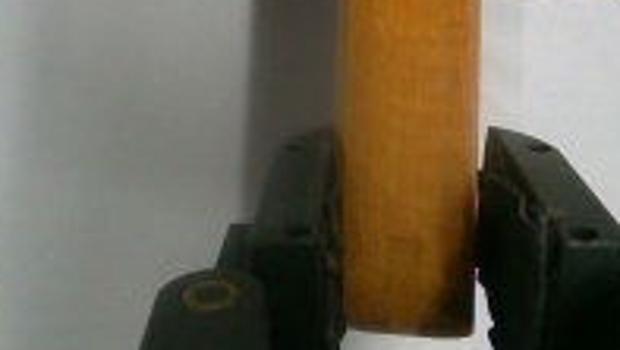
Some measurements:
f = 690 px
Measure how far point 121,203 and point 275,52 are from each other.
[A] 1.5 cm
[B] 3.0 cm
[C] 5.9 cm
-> [C]
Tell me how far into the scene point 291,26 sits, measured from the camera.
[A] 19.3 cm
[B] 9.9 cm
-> [A]
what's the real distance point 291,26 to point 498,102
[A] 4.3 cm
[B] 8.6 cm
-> [B]
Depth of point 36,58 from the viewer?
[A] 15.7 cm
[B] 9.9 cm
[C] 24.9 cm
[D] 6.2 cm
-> [A]
